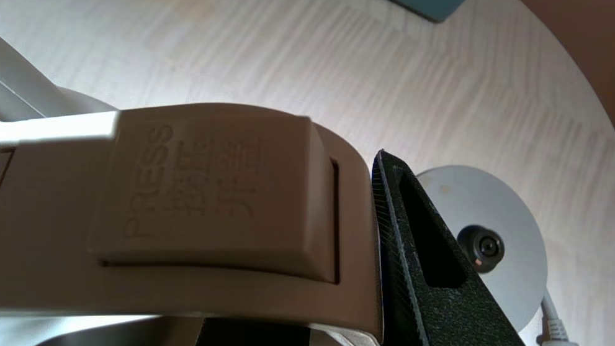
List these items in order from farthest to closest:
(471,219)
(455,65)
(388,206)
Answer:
(455,65) → (471,219) → (388,206)

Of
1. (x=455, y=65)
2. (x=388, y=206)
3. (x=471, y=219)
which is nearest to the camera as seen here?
(x=388, y=206)

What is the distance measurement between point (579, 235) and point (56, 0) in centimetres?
48.4

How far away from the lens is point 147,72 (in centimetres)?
31.2

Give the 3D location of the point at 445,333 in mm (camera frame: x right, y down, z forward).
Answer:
(23, 27, 68)

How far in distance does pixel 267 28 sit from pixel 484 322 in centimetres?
31.9

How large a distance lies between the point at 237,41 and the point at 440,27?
0.632ft

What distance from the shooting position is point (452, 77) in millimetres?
369

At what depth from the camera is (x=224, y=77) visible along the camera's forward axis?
0.324 metres

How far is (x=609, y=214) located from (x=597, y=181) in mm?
33

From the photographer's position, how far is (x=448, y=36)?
380mm

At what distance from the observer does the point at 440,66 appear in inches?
14.56

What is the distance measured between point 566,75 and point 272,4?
299 millimetres

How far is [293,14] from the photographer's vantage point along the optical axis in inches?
13.87

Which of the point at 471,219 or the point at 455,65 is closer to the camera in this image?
the point at 471,219

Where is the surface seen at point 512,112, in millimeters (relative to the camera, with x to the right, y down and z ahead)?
(190, -57, 374)

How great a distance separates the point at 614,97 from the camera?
55.6cm

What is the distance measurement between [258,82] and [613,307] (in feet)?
1.192

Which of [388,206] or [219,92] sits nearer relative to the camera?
[388,206]

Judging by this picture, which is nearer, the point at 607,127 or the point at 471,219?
the point at 471,219

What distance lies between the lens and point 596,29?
47.1 centimetres

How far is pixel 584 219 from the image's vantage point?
1.198 ft

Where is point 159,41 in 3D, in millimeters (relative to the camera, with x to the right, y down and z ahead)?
(-120, -105, 320)
